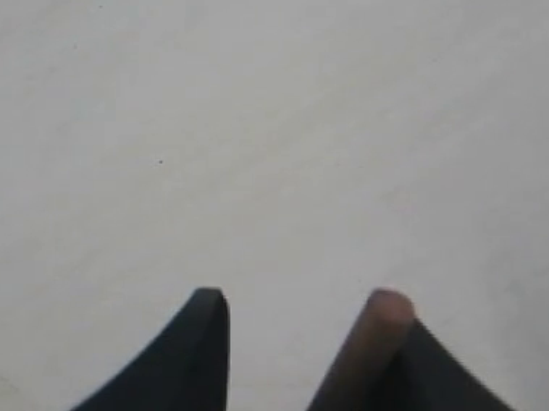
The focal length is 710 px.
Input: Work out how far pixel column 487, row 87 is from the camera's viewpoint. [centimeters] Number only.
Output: 24.9
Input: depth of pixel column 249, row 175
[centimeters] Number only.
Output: 28.4
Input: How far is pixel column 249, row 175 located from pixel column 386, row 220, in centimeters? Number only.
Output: 6.1
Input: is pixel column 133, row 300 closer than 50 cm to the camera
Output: Yes.
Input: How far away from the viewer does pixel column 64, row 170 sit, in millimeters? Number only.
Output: 332
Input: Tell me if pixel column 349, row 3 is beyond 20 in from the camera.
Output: No.
